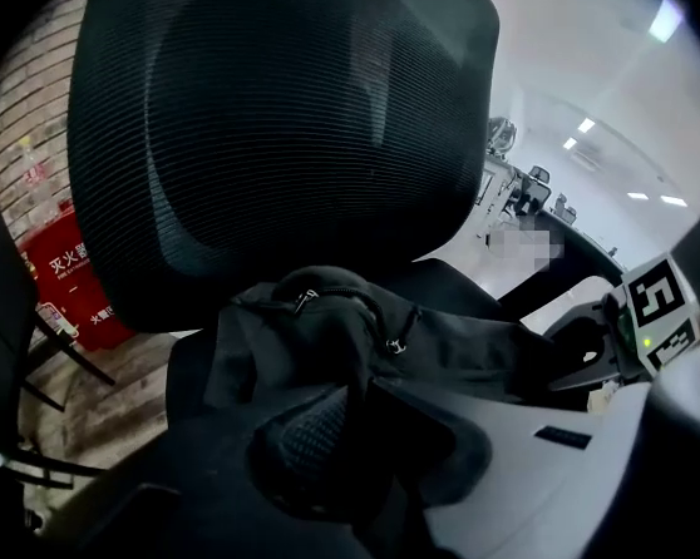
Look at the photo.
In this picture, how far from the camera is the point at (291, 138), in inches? 4.7in
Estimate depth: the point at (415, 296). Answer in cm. 27.6cm
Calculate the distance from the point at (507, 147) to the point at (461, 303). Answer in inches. 63.7in
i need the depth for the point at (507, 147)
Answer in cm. 100.1cm
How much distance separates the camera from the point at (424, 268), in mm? 327mm
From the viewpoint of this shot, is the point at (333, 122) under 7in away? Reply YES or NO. YES
